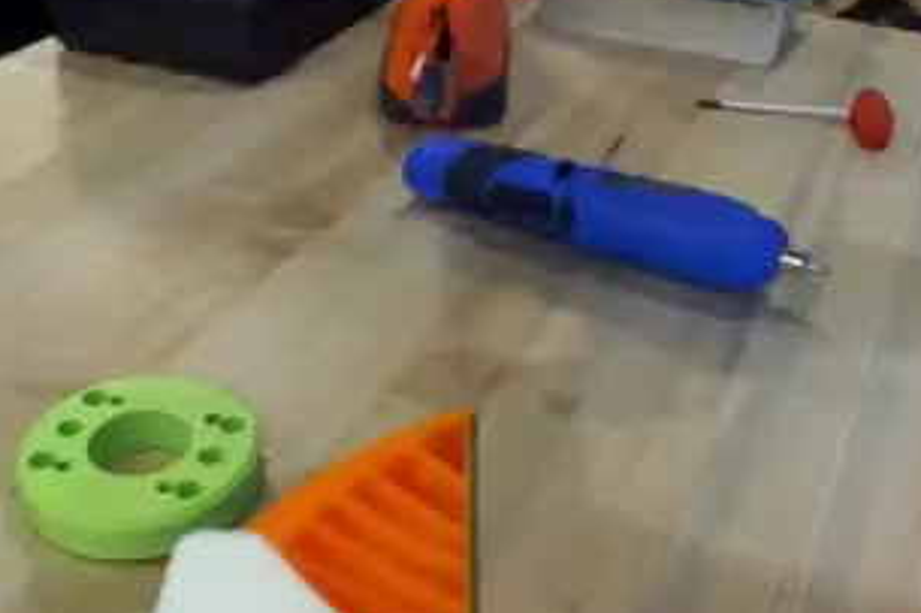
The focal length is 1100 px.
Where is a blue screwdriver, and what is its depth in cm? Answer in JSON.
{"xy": [686, 234], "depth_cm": 52.9}
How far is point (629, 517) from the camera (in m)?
0.417
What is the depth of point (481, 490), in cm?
42.6
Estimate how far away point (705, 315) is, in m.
0.534
